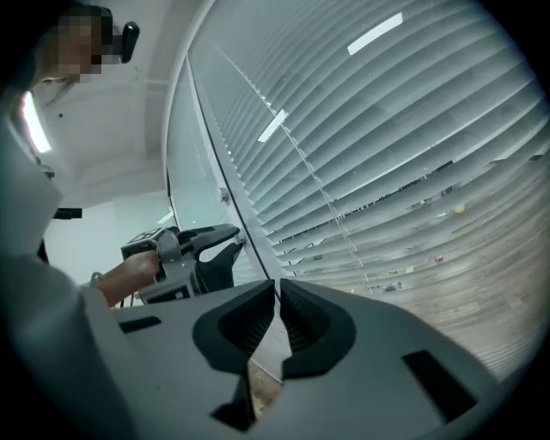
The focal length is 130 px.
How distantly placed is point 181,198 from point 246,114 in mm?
882

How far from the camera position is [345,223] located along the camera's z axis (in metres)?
0.152

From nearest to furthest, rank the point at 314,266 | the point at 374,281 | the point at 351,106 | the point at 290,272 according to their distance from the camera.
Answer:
the point at 351,106 < the point at 374,281 < the point at 314,266 < the point at 290,272

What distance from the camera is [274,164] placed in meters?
0.206

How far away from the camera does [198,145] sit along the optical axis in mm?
429

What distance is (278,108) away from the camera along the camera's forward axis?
0.561ft

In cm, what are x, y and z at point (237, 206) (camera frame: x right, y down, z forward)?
(-7.7, -2.3, 25.7)

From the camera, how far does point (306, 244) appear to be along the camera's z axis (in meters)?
0.201

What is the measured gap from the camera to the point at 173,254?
14.7 cm

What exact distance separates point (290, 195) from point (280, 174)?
1.52 inches

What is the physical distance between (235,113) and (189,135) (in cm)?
42.9

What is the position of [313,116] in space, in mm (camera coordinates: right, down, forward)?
(50, -134, 142)

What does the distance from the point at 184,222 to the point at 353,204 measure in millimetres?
1166

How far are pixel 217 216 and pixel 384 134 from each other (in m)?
0.451

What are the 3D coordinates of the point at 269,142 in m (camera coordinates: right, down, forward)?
(-0.010, -0.129, 0.202)

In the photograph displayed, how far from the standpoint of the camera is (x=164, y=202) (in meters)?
1.925

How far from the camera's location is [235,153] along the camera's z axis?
272mm

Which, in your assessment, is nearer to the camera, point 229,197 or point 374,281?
point 374,281

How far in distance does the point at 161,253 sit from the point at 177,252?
23 millimetres

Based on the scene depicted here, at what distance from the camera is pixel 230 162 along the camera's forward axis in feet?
0.927

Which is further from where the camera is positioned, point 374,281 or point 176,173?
point 176,173

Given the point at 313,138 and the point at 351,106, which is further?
the point at 313,138

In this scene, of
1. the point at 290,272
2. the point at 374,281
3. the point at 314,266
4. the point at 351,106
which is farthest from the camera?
the point at 290,272
